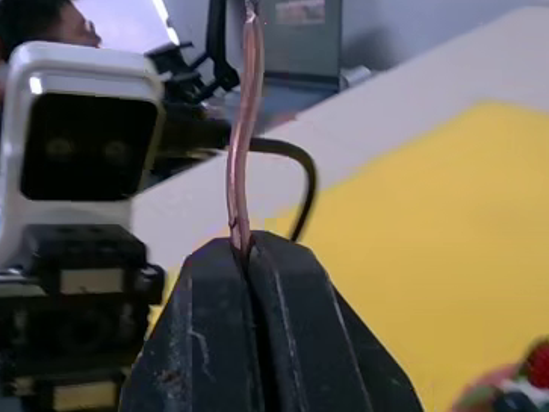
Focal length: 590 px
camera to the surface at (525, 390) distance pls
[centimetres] roughly 23.0 centimetres
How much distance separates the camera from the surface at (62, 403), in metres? roughly 0.181 metres
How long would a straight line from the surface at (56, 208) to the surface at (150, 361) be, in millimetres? roughly 142 millimetres
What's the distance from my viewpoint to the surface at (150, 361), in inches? roughly 2.6 inches
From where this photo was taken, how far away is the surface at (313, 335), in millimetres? roughly 69 millimetres
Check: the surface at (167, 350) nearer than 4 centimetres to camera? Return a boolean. false
